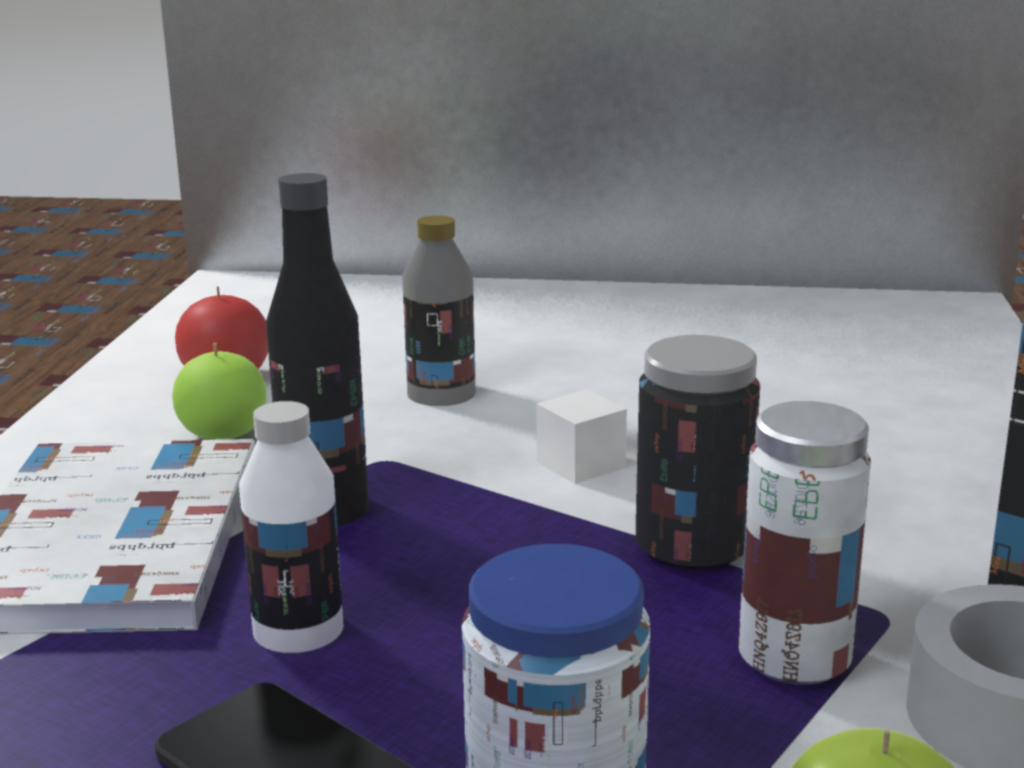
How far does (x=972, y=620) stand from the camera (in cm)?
72.1

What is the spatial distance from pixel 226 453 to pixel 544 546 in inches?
15.89

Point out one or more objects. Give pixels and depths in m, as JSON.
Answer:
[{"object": "book", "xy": [117, 534], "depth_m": 0.862}]

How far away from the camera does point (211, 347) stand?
1.116 meters

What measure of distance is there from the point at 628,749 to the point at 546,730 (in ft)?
0.146

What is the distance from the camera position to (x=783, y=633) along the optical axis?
718 millimetres

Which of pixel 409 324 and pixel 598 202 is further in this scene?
pixel 598 202

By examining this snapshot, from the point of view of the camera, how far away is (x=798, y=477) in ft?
2.246

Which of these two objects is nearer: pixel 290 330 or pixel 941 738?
pixel 941 738

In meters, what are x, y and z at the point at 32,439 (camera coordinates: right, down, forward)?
(-0.372, 0.043, 1.053)

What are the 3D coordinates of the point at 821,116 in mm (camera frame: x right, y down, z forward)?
(303, -262, 1328)

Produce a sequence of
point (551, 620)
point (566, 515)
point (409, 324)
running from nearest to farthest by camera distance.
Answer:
point (551, 620) < point (566, 515) < point (409, 324)

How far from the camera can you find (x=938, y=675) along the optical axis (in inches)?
26.32

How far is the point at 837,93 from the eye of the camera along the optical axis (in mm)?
1318

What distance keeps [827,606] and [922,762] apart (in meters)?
0.163

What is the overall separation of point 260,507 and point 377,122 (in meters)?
0.732

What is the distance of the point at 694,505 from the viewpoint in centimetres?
82.8

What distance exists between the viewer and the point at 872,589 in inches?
32.55
